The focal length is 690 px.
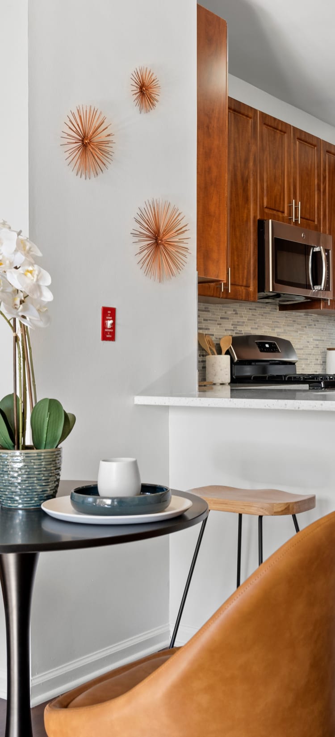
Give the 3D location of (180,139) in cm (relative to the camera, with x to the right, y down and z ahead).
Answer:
(5, -98, 295)

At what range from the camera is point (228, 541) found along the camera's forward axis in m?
2.68

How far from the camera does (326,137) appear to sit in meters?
5.13

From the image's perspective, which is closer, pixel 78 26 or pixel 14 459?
pixel 14 459

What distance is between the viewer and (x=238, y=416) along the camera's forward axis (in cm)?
262

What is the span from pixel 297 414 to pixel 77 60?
1.48 metres

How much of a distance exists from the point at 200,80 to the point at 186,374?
1322mm

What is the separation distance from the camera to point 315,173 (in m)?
4.55

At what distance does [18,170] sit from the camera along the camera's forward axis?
90.2 inches

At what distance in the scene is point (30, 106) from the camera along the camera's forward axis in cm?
228

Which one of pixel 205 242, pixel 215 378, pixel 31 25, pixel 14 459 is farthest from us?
pixel 215 378

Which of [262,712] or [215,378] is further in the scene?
[215,378]

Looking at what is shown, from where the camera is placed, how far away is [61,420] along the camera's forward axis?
1.55m

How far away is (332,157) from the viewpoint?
4.75 m

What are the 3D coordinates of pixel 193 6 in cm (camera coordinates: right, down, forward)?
(11, -158, 301)

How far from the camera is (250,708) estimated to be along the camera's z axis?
3.30ft

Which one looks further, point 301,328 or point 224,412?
point 301,328

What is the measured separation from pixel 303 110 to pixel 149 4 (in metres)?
2.27

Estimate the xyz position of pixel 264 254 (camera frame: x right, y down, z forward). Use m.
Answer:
(0.56, -0.66, 4.02)

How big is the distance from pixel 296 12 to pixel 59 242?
194 cm

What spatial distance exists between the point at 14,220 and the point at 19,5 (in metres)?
0.71

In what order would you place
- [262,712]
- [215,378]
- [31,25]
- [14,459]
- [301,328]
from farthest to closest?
[301,328], [215,378], [31,25], [14,459], [262,712]

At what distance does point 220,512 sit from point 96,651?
679mm
